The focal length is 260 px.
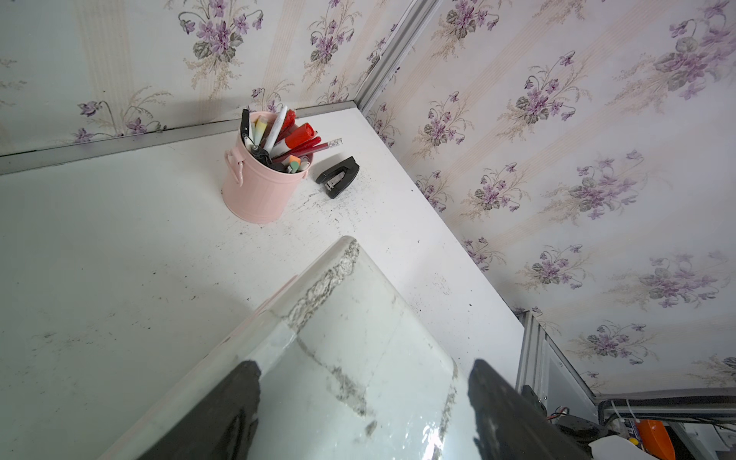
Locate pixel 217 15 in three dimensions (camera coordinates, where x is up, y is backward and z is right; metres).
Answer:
(0.250, -0.325, -0.184)

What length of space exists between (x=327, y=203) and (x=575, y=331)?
2.401 feet

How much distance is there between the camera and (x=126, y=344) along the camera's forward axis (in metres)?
0.250

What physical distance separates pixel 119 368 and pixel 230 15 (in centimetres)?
39.9

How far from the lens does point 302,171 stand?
32.2cm

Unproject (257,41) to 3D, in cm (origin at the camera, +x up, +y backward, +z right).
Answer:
(26.4, -39.2, -16.1)

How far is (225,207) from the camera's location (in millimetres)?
367

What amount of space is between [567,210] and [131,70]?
2.663 feet

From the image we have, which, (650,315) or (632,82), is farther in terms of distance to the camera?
(650,315)

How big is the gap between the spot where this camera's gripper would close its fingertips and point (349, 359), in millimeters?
29

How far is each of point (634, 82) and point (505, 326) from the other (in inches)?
20.45

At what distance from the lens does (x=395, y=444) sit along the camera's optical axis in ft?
0.392

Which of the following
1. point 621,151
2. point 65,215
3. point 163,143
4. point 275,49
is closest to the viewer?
point 65,215

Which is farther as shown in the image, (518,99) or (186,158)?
(518,99)

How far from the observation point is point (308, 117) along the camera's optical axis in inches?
22.24

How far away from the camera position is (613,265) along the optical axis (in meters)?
0.585

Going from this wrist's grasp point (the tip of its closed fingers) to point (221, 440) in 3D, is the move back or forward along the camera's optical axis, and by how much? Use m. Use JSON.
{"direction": "back", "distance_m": 0.022}

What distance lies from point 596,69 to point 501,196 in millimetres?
281

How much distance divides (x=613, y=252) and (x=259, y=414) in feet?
2.520

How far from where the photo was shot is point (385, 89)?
2.355 feet

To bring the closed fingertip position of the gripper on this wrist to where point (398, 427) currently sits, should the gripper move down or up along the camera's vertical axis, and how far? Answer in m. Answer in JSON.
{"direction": "down", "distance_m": 0.040}

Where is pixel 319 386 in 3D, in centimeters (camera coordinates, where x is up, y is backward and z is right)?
(-6.3, -10.9, -1.8)

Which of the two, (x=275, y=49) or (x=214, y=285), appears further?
(x=275, y=49)

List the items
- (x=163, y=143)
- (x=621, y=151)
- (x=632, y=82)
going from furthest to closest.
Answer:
(x=621, y=151) > (x=632, y=82) > (x=163, y=143)

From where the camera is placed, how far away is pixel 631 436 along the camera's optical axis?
2.248 feet

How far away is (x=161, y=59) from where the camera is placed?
1.043 feet

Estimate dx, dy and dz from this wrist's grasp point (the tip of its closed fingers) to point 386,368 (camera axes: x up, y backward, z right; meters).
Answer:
(-0.018, -0.038, 0.012)
